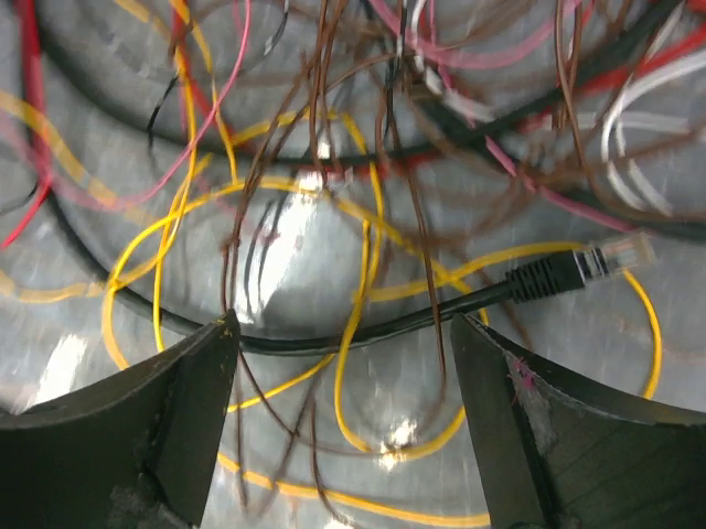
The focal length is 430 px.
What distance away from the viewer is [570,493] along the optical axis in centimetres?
7.1

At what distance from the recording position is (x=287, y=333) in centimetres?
16.5

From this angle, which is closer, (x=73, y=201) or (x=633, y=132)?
(x=633, y=132)

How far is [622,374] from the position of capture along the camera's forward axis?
5.69 inches

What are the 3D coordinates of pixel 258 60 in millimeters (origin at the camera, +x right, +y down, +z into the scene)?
(-33, -74, 154)

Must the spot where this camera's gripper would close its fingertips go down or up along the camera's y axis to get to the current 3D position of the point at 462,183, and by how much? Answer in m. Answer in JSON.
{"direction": "up", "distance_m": 0.048}

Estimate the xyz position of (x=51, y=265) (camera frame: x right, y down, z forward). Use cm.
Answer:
(-12.7, 0.0, 18.0)

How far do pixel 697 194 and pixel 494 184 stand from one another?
62 millimetres

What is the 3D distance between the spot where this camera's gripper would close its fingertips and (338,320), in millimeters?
12

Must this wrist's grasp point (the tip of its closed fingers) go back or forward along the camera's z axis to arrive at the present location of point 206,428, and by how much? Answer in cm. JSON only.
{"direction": "back", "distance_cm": 3.5}

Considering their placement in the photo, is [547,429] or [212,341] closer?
[547,429]

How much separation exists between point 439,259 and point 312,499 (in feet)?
0.355

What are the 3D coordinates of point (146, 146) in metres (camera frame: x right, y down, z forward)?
(-0.079, -0.046, 0.166)

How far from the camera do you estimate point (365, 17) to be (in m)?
0.140

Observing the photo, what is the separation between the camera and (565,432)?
7.2 cm

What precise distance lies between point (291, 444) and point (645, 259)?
143mm

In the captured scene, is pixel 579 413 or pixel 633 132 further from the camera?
pixel 633 132

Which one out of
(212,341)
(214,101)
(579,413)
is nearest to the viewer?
(579,413)

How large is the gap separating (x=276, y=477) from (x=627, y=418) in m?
0.145

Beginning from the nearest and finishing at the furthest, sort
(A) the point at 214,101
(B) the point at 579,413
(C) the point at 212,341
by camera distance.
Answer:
(B) the point at 579,413
(C) the point at 212,341
(A) the point at 214,101

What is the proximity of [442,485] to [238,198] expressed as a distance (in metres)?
0.132

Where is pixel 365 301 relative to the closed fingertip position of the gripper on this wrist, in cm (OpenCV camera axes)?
(0.7, -0.8, 0.9)

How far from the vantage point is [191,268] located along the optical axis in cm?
16.9

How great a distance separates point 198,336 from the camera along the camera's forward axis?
122 millimetres

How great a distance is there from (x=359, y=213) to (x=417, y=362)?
2.28 inches

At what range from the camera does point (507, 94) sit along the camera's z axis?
5.32 inches

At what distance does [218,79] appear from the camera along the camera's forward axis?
0.514 ft
